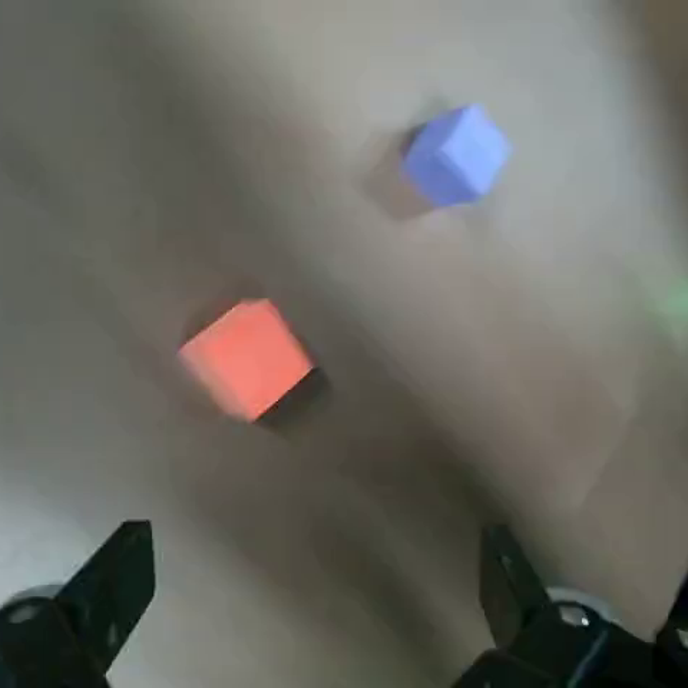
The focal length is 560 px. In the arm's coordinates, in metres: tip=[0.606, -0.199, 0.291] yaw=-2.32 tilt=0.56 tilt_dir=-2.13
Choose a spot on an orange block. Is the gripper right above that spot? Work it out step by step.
Orange block: pixel (247, 357)
Spot straight below the gripper: (135, 412)
Error right in the image ≈ 0.063 m
Error up in the image ≈ 0.041 m
Image right, in the arm's axes = (cos(yaw), sin(yaw)) = (cos(-2.32), sin(-2.32)) = (-0.681, -0.732)
Image up, in the arm's axes = (-sin(yaw), cos(yaw)) = (0.732, -0.681)
Move = error right × image right + error up × image up = 0.063 × (-0.681, -0.732) + 0.041 × (0.732, -0.681) = (-0.013, -0.074) m
Goal = tip + move = (0.606, -0.199) + (-0.013, -0.074) = (0.593, -0.273) m
Distance to move = √((-0.013)² + (-0.074)²) = 0.075 m
Lined up (within 0.02 m)? 0.075 ≥ 0.02, so no
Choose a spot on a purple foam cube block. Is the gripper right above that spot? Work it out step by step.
Purple foam cube block: pixel (456, 156)
Spot straight below the gripper: (135, 412)
Error right in the image ≈ 0.248 m
Error up in the image ≈ 0.206 m
Image right, in the arm's axes = (cos(yaw), sin(yaw)) = (cos(-2.32), sin(-2.32)) = (-0.681, -0.732)
Image up, in the arm's axes = (-sin(yaw), cos(yaw)) = (0.732, -0.681)
Move = error right × image right + error up × image up = 0.248 × (-0.681, -0.732) + 0.206 × (0.732, -0.681) = (-0.018, -0.322) m
Goal = tip + move = (0.606, -0.199) + (-0.018, -0.322) = (0.588, -0.521) m
Distance to move = √((-0.018)² + (-0.322)²) = 0.323 m
Lined up (within 0.02 m)? 0.323 ≥ 0.02, so no
